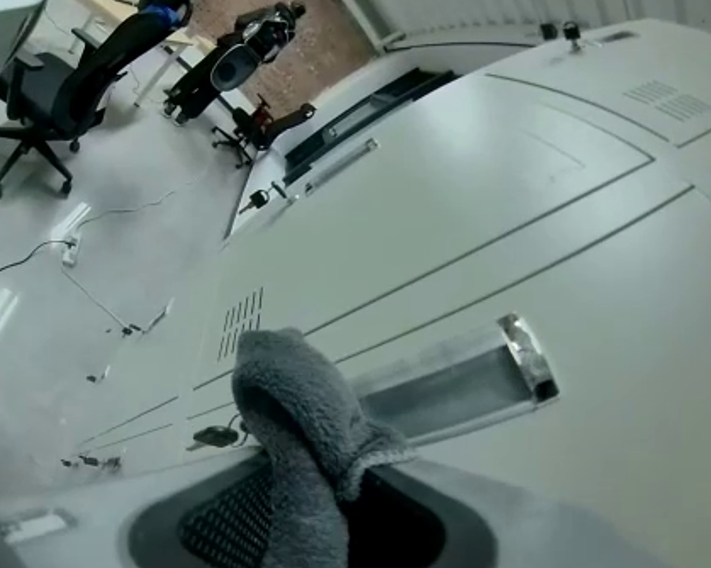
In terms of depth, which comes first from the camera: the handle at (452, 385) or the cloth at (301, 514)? cloth
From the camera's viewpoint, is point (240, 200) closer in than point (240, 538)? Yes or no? No.
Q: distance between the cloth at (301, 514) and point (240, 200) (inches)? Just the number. 112.1
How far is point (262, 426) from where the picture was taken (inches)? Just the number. 3.3
